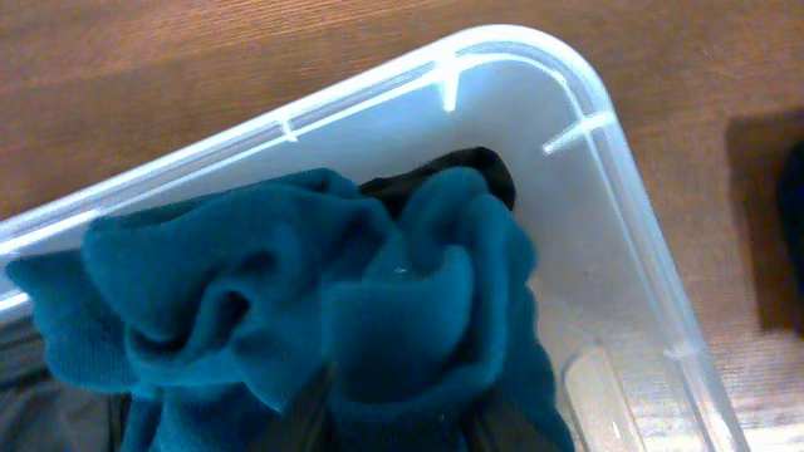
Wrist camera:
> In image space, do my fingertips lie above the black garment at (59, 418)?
Yes.
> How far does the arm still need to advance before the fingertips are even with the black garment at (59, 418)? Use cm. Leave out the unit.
5
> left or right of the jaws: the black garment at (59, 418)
left
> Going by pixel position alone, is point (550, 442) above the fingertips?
No.
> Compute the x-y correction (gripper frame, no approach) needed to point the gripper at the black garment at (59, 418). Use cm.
left 15 and down 8
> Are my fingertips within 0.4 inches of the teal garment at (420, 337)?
No.
